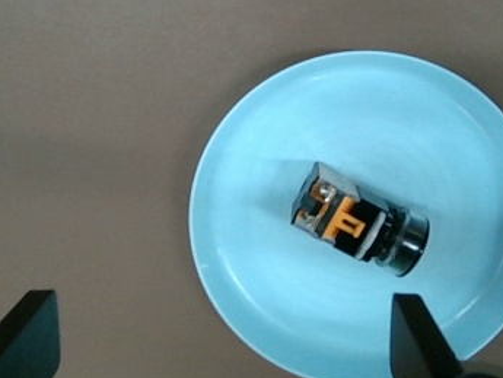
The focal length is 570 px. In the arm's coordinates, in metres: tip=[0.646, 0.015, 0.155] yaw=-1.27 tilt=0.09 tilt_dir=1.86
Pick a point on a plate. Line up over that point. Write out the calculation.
Plate: at (255, 177)
Going straight down, the gripper lands at: (265, 196)
Offset right in the image ~ -0.005 m
Offset up in the image ~ 0.011 m
Image right, in the arm's axes = (cos(yaw), sin(yaw)) = (cos(-1.27), sin(-1.27)) = (0.296, -0.955)
Image up, in the arm's axes = (-sin(yaw), cos(yaw)) = (0.955, 0.296)
Move = offset right * image right + offset up * image up = -0.005 * (0.296, -0.955) + 0.011 * (0.955, 0.296) = (0.009, 0.008) m
New position = tip + move = (0.646, 0.015) + (0.009, 0.008) = (0.655, 0.023) m
Length of the move = sqrt(0.009**2 + 0.008**2) = 0.012 m
Already lined up (within 0.02 m)? 0.012 < 0.02, so yes
